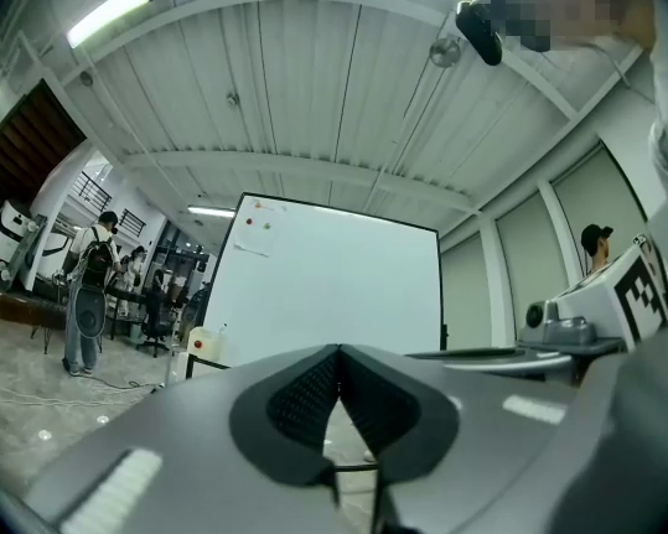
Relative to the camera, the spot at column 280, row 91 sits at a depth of 118.7 cm.
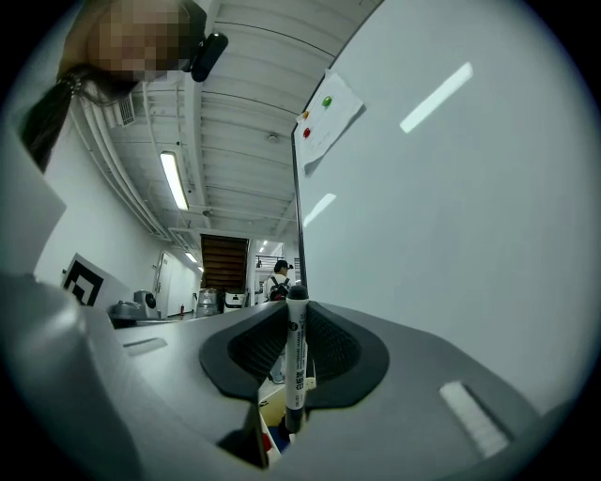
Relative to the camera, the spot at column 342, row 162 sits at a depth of 19.4 cm.
